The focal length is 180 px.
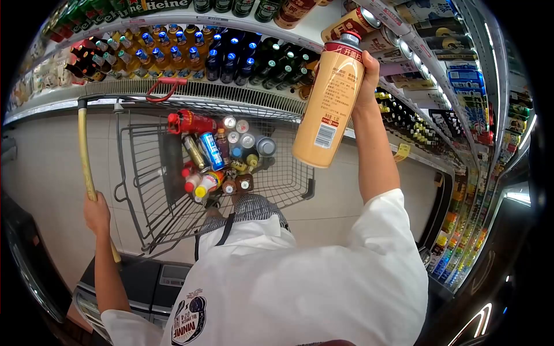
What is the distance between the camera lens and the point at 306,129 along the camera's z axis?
0.289 meters

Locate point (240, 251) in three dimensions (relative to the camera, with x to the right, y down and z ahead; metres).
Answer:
(-0.068, 0.175, 0.357)

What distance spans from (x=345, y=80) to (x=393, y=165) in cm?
19.8

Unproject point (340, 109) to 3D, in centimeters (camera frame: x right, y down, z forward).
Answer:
(10.9, -9.7, 24.9)

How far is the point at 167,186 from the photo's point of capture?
57.0cm

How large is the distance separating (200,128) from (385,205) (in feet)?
2.204

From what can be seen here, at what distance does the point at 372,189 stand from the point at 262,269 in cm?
25.7

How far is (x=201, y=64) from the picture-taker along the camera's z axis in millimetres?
555

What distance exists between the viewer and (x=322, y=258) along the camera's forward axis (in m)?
0.237

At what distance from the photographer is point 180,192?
0.661m

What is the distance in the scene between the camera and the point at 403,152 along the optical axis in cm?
120.4

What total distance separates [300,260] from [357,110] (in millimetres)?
294

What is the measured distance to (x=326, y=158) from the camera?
0.299m

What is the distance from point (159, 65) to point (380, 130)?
738 mm

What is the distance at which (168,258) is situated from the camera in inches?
54.99

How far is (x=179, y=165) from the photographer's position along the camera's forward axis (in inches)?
25.91

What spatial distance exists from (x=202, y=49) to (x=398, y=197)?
0.780 meters

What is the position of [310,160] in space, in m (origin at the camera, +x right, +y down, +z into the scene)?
(0.069, -0.020, 0.309)
